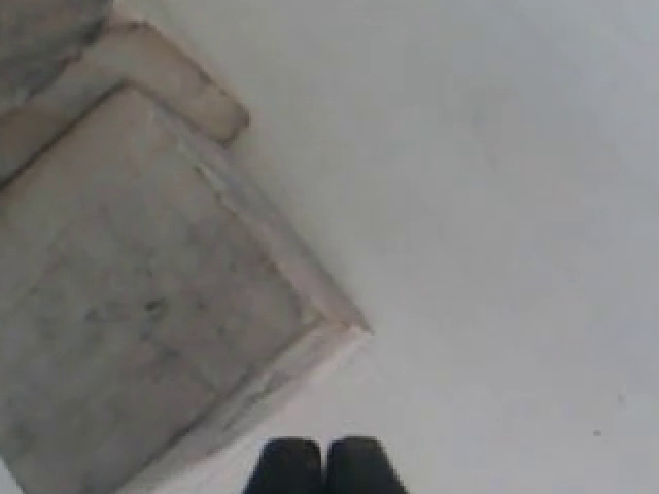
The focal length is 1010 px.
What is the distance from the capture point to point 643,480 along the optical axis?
5.59 inches

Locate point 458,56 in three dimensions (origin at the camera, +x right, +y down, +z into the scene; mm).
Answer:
(20, -29, 155)

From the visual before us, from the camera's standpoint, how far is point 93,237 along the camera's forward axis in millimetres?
126

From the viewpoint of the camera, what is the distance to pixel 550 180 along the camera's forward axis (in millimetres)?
150

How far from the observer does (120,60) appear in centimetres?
12.5

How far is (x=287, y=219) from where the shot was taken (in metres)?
0.16

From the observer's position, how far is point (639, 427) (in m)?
0.14

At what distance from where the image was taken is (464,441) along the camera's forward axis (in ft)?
0.48

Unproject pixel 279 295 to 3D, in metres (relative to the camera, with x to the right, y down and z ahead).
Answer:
(-0.006, 0.006, 0.120)

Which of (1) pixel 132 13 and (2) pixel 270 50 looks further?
(2) pixel 270 50

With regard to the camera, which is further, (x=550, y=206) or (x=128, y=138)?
(x=550, y=206)

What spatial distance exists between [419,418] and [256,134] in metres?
0.05

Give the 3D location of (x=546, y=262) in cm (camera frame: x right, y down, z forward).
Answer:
(3.2, 0.2, 14.8)

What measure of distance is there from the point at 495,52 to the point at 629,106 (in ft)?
0.07

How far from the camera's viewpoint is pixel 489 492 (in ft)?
0.48

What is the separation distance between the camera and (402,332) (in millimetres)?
152

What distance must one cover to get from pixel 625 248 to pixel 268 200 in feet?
0.17

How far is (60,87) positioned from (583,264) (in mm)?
77

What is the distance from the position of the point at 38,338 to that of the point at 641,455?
8.3cm

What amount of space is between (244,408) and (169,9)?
0.07 m

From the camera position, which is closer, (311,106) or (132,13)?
(132,13)
